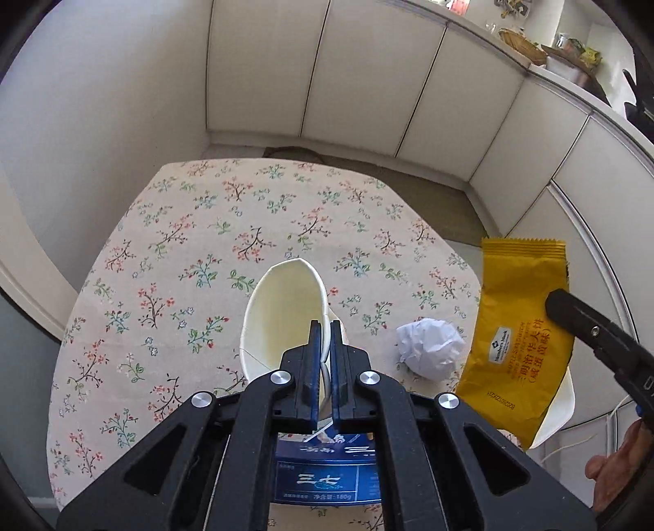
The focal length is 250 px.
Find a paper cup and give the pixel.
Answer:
(282, 315)

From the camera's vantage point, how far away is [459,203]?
1033 mm

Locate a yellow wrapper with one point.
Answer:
(519, 327)

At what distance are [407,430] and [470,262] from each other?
919mm

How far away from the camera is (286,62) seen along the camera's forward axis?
0.65m

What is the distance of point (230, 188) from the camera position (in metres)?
0.37

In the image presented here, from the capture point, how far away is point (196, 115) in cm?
72.0

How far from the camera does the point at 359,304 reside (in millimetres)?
309

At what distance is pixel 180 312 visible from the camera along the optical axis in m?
0.25

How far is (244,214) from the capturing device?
34.8cm

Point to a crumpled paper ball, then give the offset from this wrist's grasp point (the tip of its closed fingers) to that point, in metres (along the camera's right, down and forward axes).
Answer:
[431, 347], offset (0.107, 0.048, 0.102)

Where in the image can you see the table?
[172,253]

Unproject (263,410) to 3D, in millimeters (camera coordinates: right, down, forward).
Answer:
(-18, 41, 63)

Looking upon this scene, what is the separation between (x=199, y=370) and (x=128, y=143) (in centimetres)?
55.8

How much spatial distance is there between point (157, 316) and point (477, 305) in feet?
1.48

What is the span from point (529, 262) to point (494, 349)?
0.190ft

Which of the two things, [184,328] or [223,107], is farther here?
[223,107]

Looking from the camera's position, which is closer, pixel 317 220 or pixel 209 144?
pixel 317 220

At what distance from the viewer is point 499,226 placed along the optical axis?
2.739 ft

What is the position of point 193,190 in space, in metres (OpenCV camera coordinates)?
(-0.219, -0.126, 0.362)

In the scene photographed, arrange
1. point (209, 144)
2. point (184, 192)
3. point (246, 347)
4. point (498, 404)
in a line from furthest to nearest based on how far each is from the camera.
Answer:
point (209, 144)
point (184, 192)
point (246, 347)
point (498, 404)

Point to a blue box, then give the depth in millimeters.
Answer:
(327, 478), 132 millimeters
